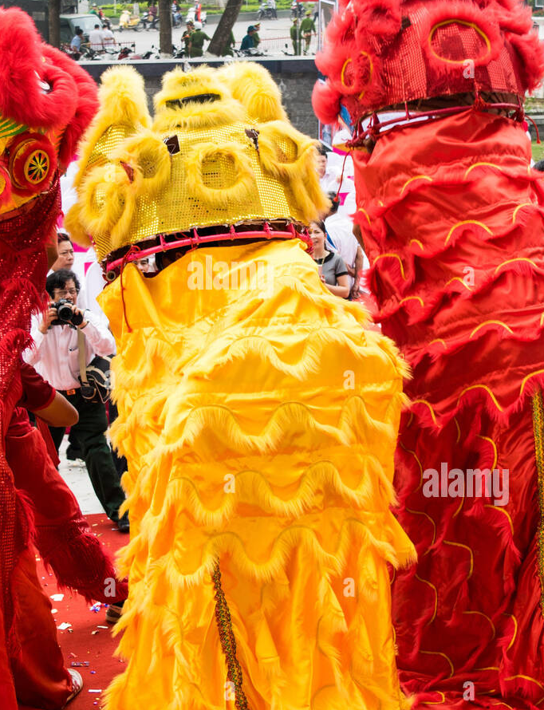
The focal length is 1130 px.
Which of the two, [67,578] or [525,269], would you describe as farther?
[67,578]

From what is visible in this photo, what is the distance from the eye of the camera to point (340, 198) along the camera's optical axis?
846 cm

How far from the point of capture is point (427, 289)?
3444 mm

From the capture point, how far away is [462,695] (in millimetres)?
3373

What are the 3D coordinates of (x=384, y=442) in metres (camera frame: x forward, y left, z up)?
(3.07, -0.30, -0.23)

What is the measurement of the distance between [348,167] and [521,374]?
21.9 ft

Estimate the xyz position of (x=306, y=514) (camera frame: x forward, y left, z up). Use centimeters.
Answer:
(298, -9, -42)

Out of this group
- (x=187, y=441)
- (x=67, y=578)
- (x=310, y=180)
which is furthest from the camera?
(x=67, y=578)

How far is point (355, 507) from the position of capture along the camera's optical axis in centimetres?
301

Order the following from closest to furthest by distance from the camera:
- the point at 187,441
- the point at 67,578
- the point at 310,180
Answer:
the point at 187,441
the point at 310,180
the point at 67,578

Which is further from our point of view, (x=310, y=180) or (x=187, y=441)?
(x=310, y=180)

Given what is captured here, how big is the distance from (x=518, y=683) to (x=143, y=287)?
1.55 m

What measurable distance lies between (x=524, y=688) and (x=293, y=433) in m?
1.08

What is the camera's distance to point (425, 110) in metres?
3.54

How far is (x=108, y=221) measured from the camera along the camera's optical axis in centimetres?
324

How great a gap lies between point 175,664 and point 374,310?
1.32 metres

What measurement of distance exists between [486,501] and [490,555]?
0.17 metres

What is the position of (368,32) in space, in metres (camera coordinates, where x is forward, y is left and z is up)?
(3.54, -0.30, 1.01)

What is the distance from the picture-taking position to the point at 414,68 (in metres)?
3.51

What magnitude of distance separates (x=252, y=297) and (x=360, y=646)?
99cm

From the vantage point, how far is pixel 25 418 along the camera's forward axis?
3.63 m

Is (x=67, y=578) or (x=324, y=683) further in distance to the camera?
(x=67, y=578)

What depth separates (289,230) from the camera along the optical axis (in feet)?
10.7
